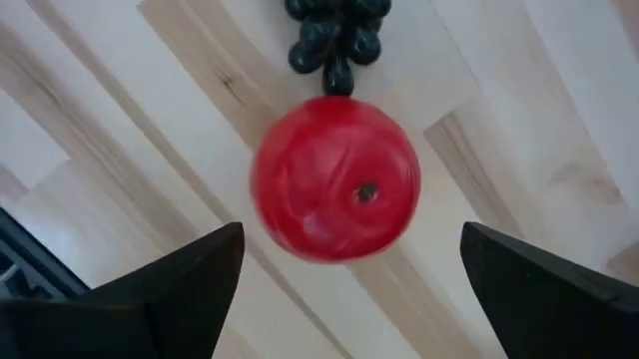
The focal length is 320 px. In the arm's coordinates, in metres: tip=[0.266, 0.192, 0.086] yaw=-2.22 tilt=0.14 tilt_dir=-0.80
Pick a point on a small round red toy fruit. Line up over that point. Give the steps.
Small round red toy fruit: at (335, 180)
Where the gripper would land: (348, 221)
Error right in the picture ~ -0.006 m
Error up in the picture ~ 0.016 m
Picture right, in the arm's axes = (cos(yaw), sin(yaw)) = (cos(-2.22), sin(-2.22)) = (-0.605, -0.797)
Picture up, in the arm's axes = (-sin(yaw), cos(yaw)) = (0.797, -0.605)
Move = error right * picture right + error up * picture up = -0.006 * (-0.605, -0.797) + 0.016 * (0.797, -0.605) = (0.016, -0.005) m
Target = tip + move = (0.266, 0.192) + (0.016, -0.005) = (0.282, 0.187) m
Length of the move = sqrt(0.016**2 + (-0.005)**2) = 0.017 m
Already lined up (within 0.02 m)? 0.017 < 0.02, so yes
